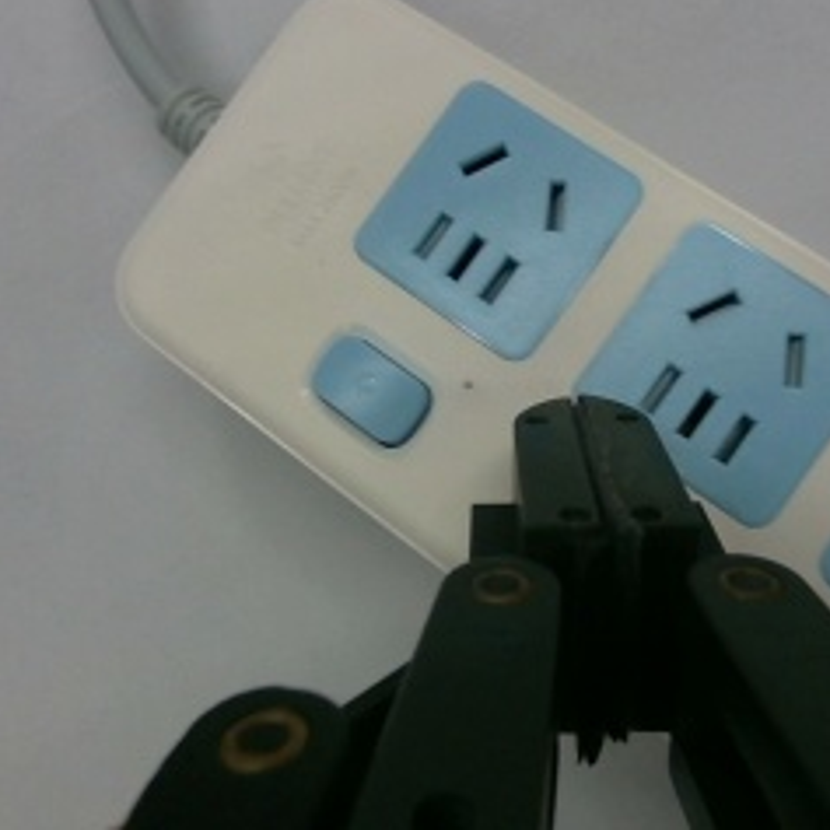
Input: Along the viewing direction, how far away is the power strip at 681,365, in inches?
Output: It's 4.4in away.
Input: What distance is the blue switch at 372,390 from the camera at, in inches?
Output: It's 4.5in away.
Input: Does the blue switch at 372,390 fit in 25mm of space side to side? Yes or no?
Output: Yes
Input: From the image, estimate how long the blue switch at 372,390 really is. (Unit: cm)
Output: It's about 1.9cm long.
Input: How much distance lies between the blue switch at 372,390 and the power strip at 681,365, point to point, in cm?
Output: My estimate is 4.6cm.
